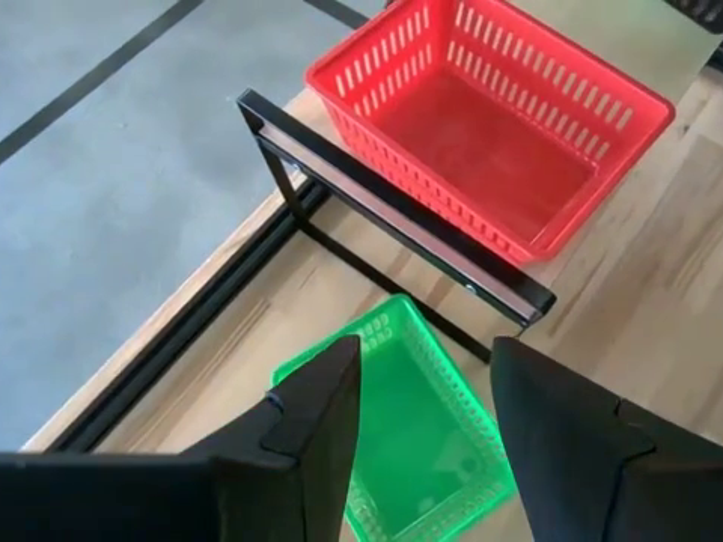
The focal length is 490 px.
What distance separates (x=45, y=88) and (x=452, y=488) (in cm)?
178.7

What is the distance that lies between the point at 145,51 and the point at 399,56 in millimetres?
1604

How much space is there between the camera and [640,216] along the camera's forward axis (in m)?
0.426

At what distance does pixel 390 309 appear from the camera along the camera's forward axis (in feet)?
1.171

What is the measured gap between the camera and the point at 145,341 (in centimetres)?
39.4

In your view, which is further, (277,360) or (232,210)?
(232,210)

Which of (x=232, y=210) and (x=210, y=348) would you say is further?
(x=232, y=210)

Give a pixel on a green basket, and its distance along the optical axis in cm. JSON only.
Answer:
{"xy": [410, 429], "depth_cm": 37.1}

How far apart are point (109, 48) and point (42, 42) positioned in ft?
0.746

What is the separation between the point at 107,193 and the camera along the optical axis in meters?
1.432

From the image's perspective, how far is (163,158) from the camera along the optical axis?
4.796ft

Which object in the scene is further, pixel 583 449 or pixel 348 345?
pixel 348 345

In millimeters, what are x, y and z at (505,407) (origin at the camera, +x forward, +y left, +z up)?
(94, -28, -27)

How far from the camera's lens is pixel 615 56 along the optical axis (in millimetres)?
310

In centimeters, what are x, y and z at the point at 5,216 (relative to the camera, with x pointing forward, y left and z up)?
(142.5, 100.1, 15.5)

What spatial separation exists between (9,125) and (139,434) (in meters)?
1.571

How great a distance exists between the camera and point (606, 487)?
6.0cm

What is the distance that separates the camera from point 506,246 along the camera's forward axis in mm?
229
